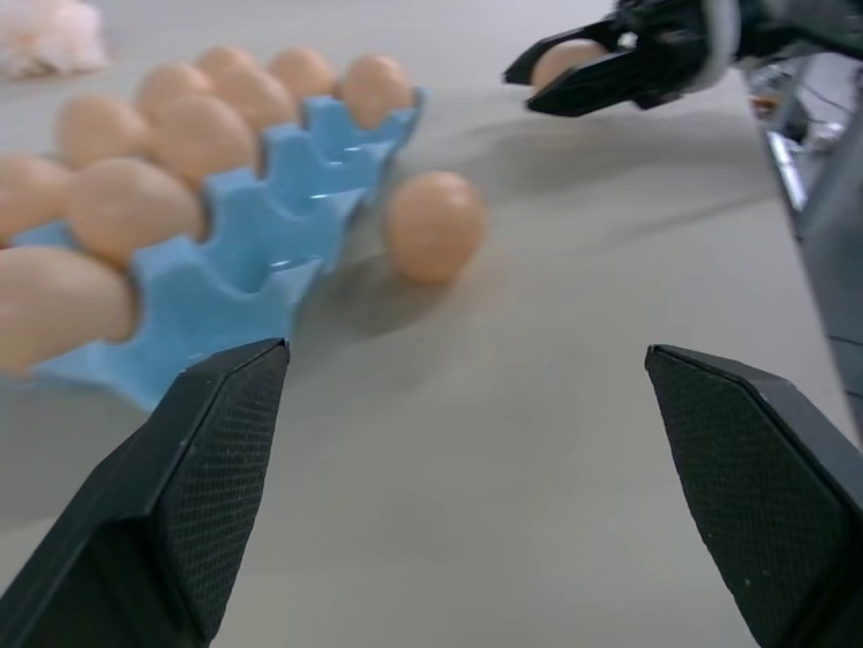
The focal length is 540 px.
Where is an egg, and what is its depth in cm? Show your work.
Location: (436, 212)
Endpoints: (427, 283), (442, 173)
Size in the image = √((442 − 427)² + (283 − 173)²) = 111 px
True size ≈ 4.4 cm
Depth = focal length × true size / size in the image = 540 × 4.4 / 111 = 21.4 cm
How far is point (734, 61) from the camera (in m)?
0.280
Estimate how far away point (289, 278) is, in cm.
17.4
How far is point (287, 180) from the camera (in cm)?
24.1
